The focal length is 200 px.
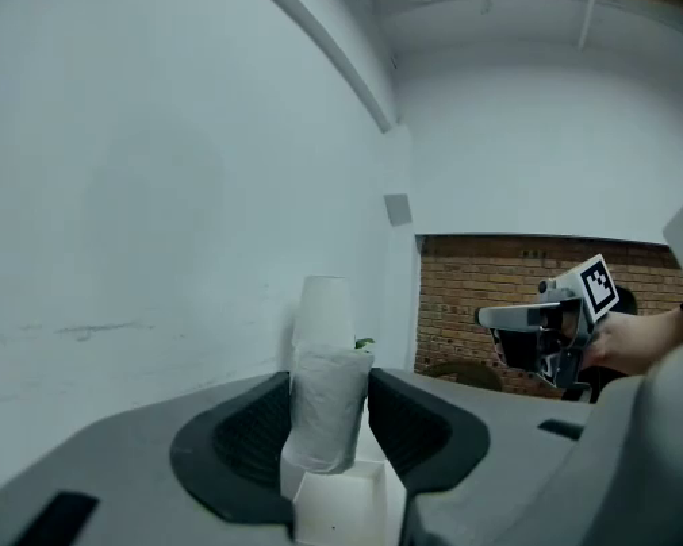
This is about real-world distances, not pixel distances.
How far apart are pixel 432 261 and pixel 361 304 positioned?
2.438 ft

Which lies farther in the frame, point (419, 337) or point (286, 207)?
point (419, 337)

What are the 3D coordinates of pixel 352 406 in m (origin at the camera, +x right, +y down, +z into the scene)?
(0.007, 0.074, 0.102)

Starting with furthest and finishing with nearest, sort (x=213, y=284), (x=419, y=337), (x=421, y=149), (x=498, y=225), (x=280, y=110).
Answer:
(x=419, y=337)
(x=421, y=149)
(x=498, y=225)
(x=280, y=110)
(x=213, y=284)

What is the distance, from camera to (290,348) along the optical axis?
0.592 meters

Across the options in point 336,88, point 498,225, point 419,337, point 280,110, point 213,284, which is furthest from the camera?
point 419,337

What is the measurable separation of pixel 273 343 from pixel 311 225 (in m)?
0.391

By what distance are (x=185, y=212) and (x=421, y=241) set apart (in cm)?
146.0

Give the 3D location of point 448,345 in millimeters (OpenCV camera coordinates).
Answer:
(791, 529, 1384)

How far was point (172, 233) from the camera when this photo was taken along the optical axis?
0.300 metres

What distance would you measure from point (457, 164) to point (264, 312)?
57.38 inches

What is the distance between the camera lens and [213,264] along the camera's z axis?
0.378 meters

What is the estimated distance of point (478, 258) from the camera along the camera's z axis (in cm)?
129.8

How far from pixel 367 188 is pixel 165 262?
38.26 inches

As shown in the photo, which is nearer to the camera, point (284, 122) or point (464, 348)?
point (284, 122)

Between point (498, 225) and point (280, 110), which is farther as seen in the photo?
point (498, 225)

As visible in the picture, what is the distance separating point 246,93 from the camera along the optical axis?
1.274ft

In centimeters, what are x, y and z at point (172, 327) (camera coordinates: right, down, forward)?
(-31.5, 10.4, 30.4)

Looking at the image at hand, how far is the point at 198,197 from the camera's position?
33.6cm

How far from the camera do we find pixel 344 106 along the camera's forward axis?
807 mm

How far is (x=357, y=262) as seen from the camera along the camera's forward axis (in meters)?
0.972

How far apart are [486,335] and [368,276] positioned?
3.220 ft

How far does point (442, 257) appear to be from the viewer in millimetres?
1419
